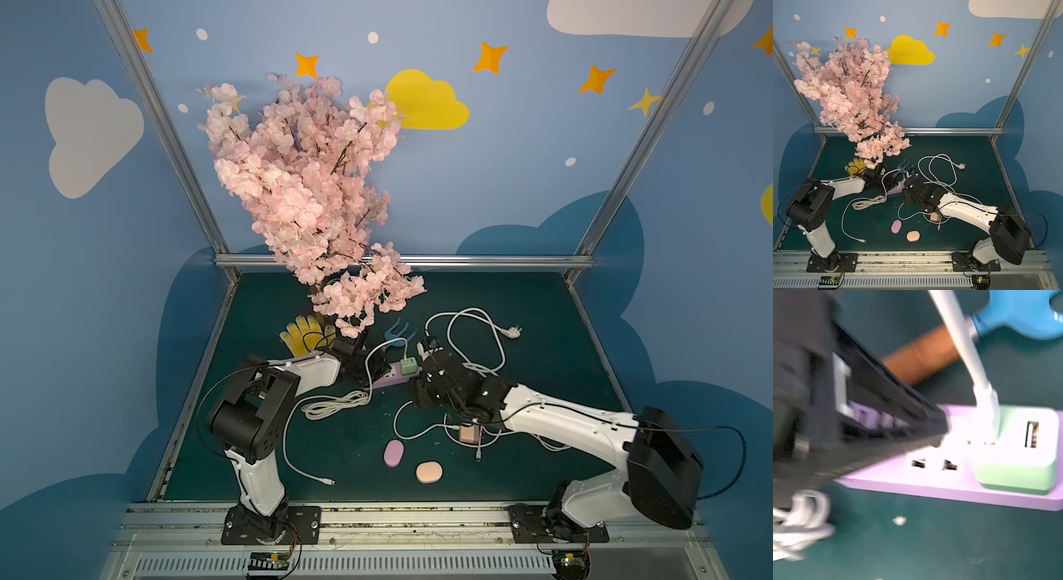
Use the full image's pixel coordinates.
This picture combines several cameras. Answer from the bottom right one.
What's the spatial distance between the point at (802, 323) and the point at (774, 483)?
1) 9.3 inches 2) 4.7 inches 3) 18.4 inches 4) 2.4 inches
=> 4
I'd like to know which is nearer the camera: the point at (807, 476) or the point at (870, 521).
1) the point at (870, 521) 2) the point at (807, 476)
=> 2
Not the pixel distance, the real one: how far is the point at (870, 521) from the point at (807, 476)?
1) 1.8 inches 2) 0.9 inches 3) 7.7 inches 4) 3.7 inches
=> 4
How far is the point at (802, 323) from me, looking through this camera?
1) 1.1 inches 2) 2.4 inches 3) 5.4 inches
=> 3
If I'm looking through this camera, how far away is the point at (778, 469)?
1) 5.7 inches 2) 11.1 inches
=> 1
